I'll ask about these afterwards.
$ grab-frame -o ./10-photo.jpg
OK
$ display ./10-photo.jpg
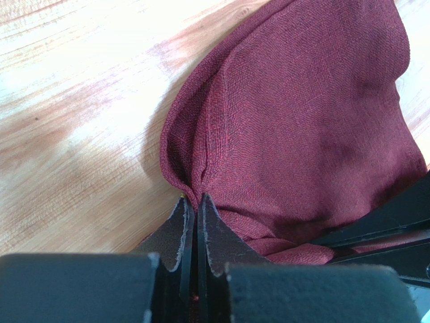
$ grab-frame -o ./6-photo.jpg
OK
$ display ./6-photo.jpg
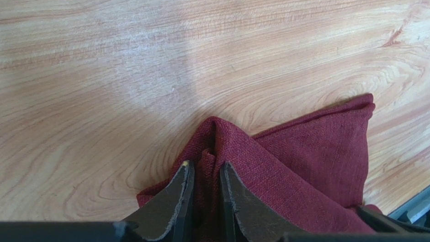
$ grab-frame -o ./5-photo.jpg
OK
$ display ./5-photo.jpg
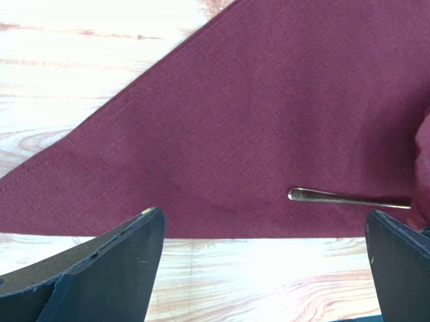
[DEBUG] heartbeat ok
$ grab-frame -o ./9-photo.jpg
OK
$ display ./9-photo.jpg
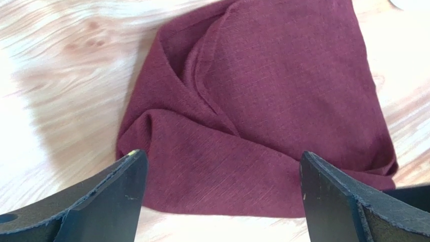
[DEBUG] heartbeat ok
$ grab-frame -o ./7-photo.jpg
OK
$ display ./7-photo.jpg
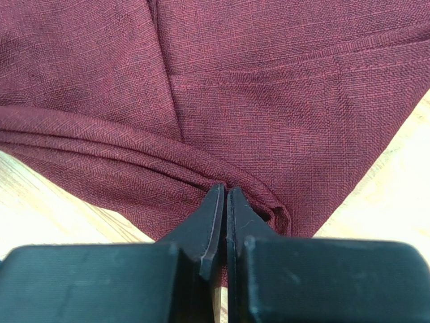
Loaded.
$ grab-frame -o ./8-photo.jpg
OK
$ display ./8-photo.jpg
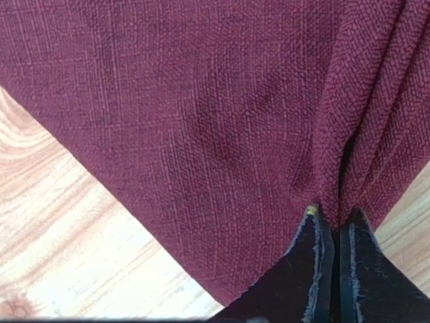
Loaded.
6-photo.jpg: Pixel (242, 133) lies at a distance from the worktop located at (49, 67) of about 9.7 centimetres.
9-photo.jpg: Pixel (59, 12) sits 19.4 centimetres from the camera.
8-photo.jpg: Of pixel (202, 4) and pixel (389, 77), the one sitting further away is pixel (202, 4).
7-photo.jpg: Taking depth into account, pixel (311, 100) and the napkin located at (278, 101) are 1.7 centimetres apart.
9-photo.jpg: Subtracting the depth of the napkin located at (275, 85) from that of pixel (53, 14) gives -6.8 centimetres.
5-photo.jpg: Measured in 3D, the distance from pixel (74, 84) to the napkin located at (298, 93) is 18.1 centimetres.
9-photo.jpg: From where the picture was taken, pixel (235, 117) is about 24.7 centimetres away.
